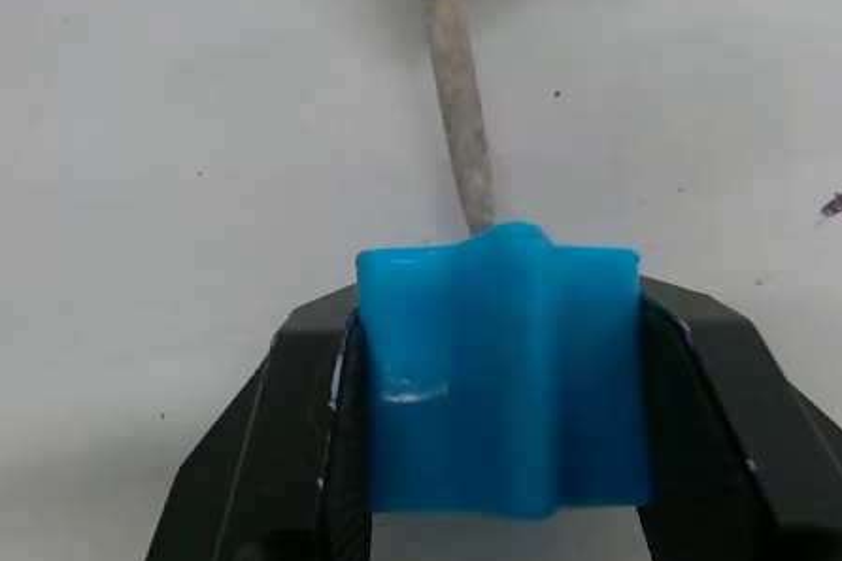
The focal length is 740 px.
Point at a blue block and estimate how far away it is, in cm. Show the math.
Location: (503, 369)
Endpoints: (496, 226), (512, 519)
Size in the image = √((512 − 496)² + (519 − 226)²) = 293 px
Real size ≈ 3.0 cm
Depth = focal length × real size / size in the image = 740 × 3.0 / 293 = 7.6 cm
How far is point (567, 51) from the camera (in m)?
0.11
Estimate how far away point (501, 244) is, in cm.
7.9
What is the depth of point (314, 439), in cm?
6.4
